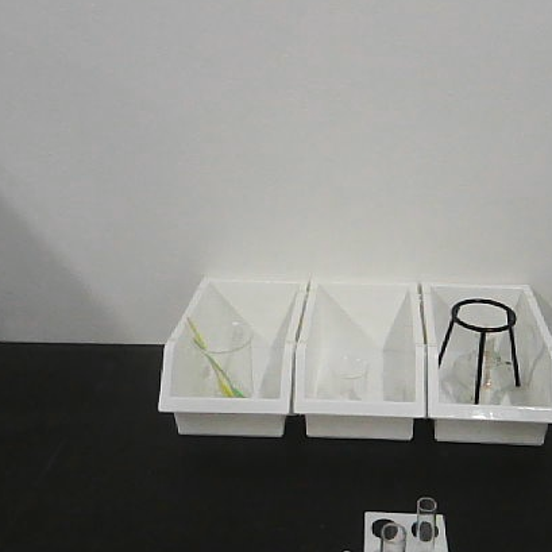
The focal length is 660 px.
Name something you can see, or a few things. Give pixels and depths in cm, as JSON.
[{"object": "black metal tripod stand", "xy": [500, 325], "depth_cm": 95.2}, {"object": "clear glass flask", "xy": [497, 386], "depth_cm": 88.8}, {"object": "small clear glass beaker", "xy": [350, 373], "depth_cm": 92.8}]
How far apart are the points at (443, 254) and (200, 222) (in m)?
0.34
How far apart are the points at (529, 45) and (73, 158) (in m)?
0.62
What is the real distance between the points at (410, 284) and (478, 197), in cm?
15.4
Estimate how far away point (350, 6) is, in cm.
80.9
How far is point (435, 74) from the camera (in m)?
0.84
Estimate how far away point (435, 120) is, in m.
0.86
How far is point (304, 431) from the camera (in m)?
0.81
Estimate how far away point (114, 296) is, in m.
0.99
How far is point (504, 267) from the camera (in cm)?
93.8
